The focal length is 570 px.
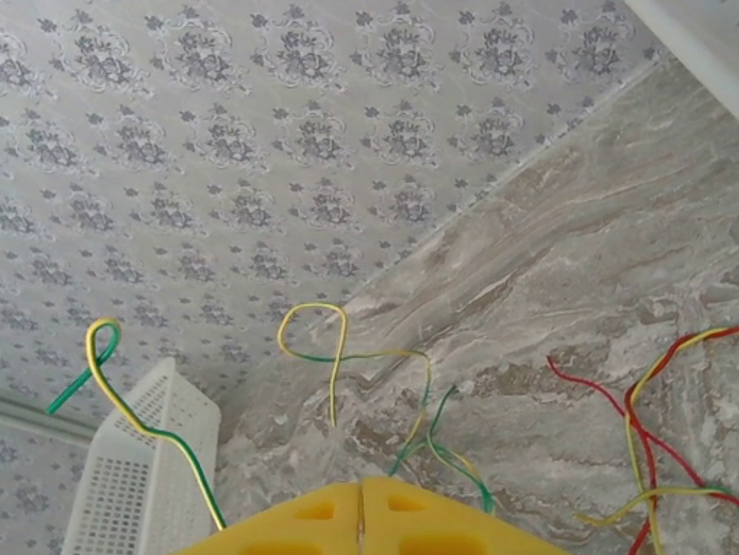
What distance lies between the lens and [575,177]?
1.664 feet

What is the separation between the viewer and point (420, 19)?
1.571 feet

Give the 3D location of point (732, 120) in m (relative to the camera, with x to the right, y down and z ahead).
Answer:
(0.262, -0.113, 0.416)

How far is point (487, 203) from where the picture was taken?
582 mm

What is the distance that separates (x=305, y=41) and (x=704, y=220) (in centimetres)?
34.2

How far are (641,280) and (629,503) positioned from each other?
0.165 metres

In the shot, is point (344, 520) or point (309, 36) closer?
point (344, 520)

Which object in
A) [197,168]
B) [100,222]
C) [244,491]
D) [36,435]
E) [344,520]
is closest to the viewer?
[344,520]

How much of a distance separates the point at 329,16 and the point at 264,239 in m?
0.261

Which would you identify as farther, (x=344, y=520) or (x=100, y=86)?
(x=100, y=86)

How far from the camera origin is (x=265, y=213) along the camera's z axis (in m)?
0.620

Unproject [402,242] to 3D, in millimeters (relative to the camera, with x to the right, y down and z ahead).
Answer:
(37, -40, 663)

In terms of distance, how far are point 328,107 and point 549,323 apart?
27.9cm

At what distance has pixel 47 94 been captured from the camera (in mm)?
504

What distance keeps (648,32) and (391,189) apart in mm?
270

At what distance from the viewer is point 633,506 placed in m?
0.346

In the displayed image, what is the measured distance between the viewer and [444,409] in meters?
0.499

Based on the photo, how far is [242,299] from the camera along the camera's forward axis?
0.718m

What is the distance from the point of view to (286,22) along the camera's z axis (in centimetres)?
47.3

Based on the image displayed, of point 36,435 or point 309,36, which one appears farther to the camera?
point 36,435

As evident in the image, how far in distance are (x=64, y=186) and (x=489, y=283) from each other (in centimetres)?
44.0

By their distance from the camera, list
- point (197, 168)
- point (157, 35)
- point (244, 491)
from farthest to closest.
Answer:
1. point (244, 491)
2. point (197, 168)
3. point (157, 35)

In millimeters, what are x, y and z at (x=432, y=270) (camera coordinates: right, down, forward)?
(66, -7, 601)
